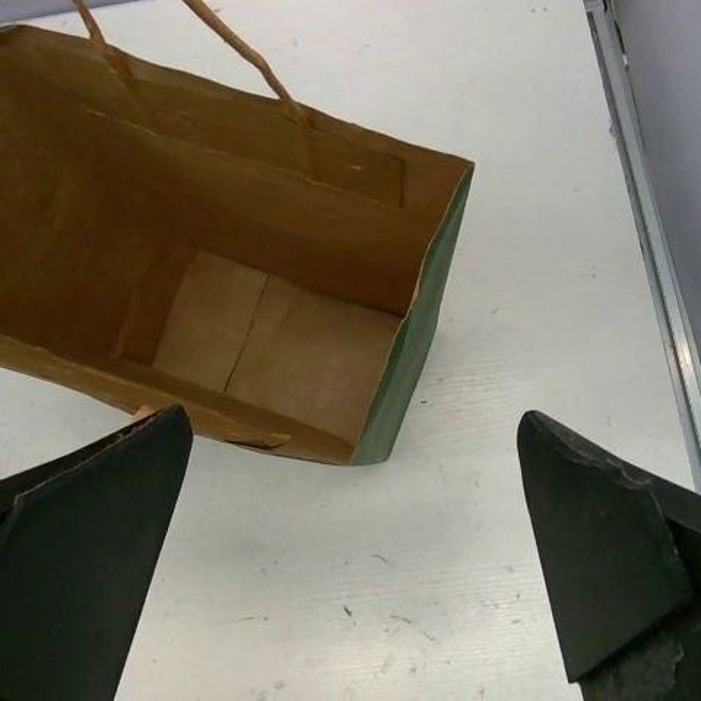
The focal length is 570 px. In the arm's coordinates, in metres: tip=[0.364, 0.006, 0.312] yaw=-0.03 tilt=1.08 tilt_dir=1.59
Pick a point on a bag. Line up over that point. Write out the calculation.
Bag: at (136, 232)
Spot straight below the gripper: (397, 454)
Offset right in the picture ≈ -0.166 m
Offset up in the picture ≈ 0.137 m
Picture right, in the arm's axes = (cos(yaw), sin(yaw)) = (cos(-0.03), sin(-0.03)) = (1.000, -0.030)
Picture up, in the arm's axes = (-sin(yaw), cos(yaw)) = (0.030, 1.000)
Move = offset right × picture right + offset up × picture up = -0.166 × (1.000, -0.030) + 0.137 × (0.030, 1.000) = (-0.162, 0.142) m
Goal = tip + move = (0.364, 0.006) + (-0.162, 0.142) = (0.202, 0.148) m
Length of the move = √((-0.162)² + 0.142²) = 0.215 m
Lined up before the move (within 0.02 m)? 0.215 ≥ 0.02, so no
